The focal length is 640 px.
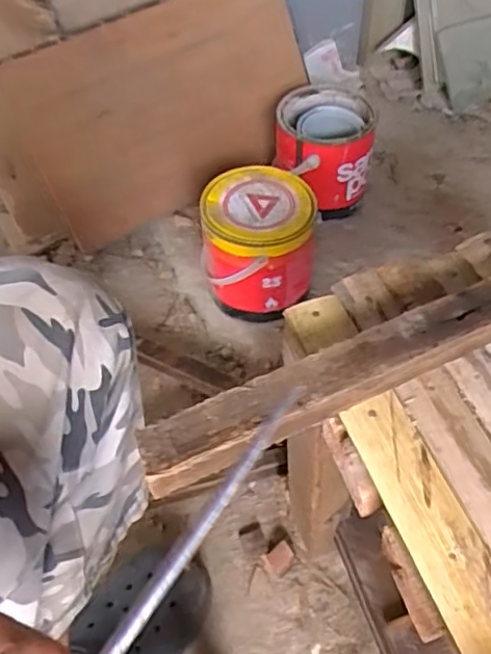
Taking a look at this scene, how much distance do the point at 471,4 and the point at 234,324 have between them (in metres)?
0.80

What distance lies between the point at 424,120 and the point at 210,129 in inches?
17.06

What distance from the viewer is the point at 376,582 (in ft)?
1.94

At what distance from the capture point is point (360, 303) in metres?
0.42

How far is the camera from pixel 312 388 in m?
0.35

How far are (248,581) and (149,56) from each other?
0.73 m

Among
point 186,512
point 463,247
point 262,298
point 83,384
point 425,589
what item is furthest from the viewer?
point 262,298

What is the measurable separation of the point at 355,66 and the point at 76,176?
70.0cm

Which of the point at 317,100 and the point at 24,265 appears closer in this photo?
the point at 24,265

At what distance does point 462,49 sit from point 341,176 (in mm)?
463

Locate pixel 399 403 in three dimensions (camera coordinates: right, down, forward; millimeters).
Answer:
(92, 46, 376)

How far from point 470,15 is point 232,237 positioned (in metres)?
0.77

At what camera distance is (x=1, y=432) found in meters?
0.36

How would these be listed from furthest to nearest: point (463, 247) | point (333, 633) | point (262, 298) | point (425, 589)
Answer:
point (262, 298) → point (333, 633) → point (463, 247) → point (425, 589)

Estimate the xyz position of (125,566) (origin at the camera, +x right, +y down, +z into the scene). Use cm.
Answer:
(-12.7, 25.4, 68.6)

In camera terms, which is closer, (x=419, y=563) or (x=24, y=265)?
(x=419, y=563)

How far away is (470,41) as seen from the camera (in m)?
1.20

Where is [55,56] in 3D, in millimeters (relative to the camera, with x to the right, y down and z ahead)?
(-255, -364, 859)

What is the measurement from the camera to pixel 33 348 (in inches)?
14.43

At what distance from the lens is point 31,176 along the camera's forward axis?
3.088ft

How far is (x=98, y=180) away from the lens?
973 millimetres

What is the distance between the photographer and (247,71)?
1011 millimetres

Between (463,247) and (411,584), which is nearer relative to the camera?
(411,584)
